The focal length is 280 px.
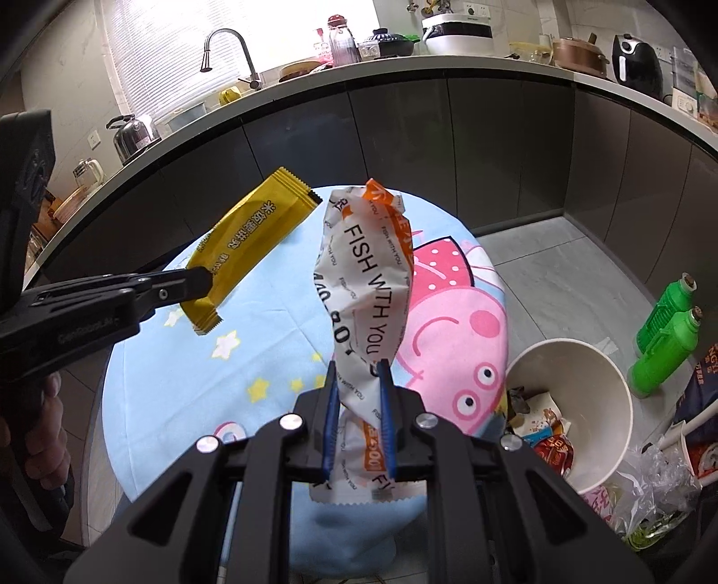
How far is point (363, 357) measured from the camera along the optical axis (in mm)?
104

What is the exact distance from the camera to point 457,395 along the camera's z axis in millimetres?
183

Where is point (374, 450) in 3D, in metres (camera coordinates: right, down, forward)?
(0.005, 0.058, 0.095)

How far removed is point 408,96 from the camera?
2.306 ft

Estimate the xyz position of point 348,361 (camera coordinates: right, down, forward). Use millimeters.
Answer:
(-5, 24, 102)

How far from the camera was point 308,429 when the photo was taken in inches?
3.10

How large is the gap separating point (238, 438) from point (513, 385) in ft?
1.158

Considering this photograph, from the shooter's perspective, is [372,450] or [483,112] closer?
[372,450]

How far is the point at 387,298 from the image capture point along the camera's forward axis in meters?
0.111

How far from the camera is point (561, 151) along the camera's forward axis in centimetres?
89.0

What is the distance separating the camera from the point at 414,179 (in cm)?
92.5

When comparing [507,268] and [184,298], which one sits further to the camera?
[507,268]

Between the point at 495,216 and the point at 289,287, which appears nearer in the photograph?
the point at 289,287

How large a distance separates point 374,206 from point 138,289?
4.52 inches

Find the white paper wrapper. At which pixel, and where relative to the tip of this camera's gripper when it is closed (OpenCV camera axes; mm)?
(366, 288), offset (1, -41, -18)

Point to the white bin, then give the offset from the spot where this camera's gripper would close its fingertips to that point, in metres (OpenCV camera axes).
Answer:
(588, 360), offset (0.300, 0.044, 0.135)

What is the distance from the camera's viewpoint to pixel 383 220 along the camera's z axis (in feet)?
0.372

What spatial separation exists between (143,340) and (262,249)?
0.310 meters

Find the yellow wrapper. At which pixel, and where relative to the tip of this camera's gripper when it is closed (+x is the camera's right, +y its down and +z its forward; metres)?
(251, 238), offset (-0.067, -0.073, 0.028)

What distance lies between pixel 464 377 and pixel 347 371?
0.126 meters
